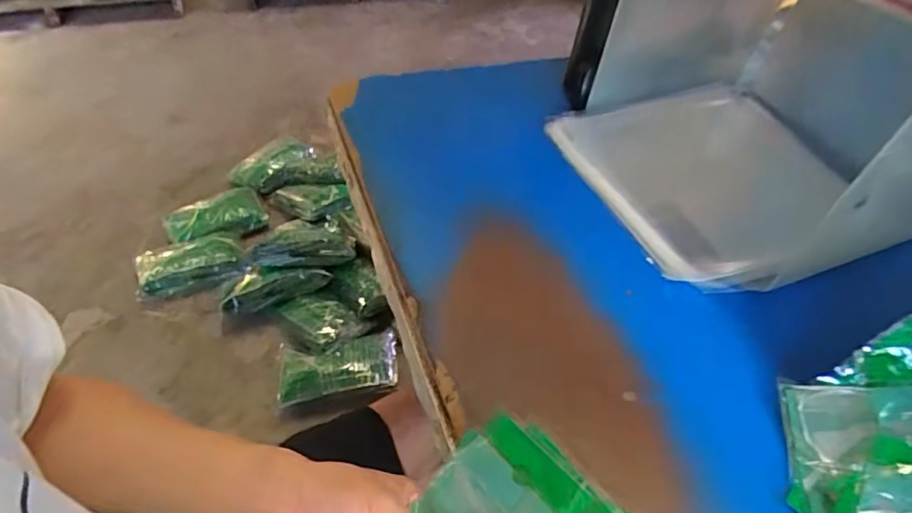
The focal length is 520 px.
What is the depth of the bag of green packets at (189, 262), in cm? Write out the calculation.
Endpoints: (137, 280), (243, 253)
Physical span ≈ 30.7 cm
Span in the image = √((243 − 137)² + (280 − 253)²) = 109 px
Distance = focal length × physical span / span in the image = 520 × 30.7 / 109 = 146.5 cm
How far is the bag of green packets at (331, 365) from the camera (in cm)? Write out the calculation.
Endpoints: (279, 380), (397, 357)
Physical span ≈ 28.0 cm
Span in the image = √((397 − 279)² + (380 − 357)²) = 120 px
Distance = focal length × physical span / span in the image = 520 × 28.0 / 120 = 121.3 cm
